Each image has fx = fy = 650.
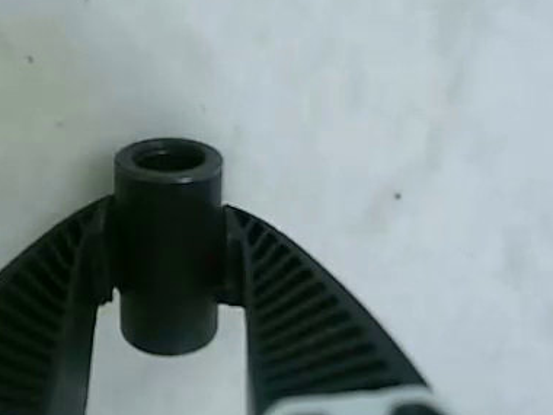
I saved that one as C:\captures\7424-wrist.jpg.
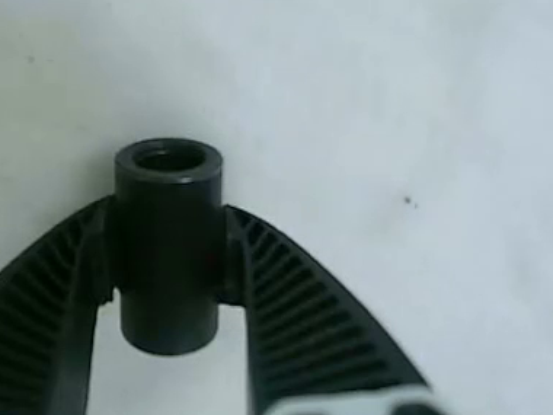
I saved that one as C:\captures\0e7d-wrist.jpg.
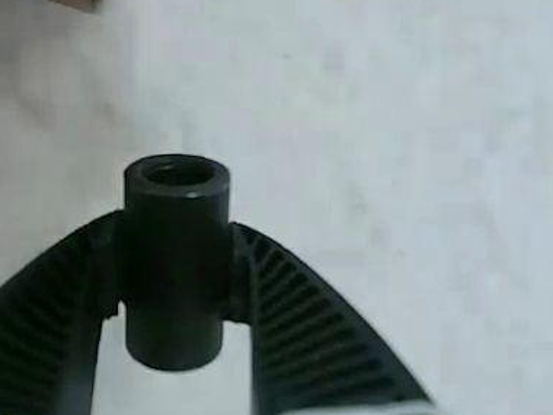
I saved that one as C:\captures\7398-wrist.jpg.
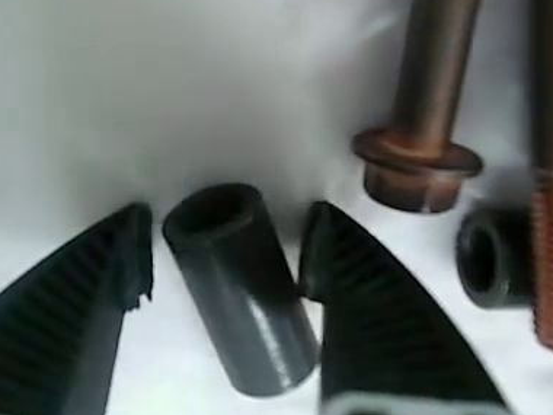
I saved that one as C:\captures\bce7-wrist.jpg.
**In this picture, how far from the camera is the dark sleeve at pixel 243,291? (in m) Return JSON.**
{"estimate_m": 0.122}

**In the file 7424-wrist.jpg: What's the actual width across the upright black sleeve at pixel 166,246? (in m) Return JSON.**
{"estimate_m": 0.022}

